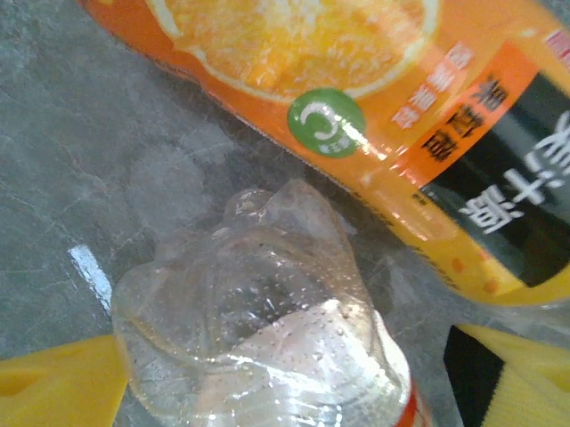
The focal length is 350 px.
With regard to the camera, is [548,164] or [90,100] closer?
[548,164]

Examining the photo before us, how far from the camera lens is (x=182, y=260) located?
10.8cm

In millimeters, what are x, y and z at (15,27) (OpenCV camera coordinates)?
(-80, -56, 105)

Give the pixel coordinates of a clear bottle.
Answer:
(258, 347)

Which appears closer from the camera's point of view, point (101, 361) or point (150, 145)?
point (101, 361)

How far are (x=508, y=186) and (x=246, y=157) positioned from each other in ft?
0.247

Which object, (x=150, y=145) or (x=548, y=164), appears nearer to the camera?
(x=548, y=164)

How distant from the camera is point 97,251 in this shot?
113 mm

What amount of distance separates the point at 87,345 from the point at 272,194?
0.067 m

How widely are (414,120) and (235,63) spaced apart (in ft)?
0.113

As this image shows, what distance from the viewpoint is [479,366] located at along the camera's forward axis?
76 mm

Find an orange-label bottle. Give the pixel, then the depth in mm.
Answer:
(356, 107), 64 mm

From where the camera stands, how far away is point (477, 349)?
0.077 metres

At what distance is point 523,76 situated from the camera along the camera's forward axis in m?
0.060

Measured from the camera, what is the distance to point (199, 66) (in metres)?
0.070

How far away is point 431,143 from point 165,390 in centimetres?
7.5

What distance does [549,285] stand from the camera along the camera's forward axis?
0.069 m

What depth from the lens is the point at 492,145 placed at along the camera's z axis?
62 mm

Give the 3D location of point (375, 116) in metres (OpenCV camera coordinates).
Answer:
(0.017, -0.018, 0.064)
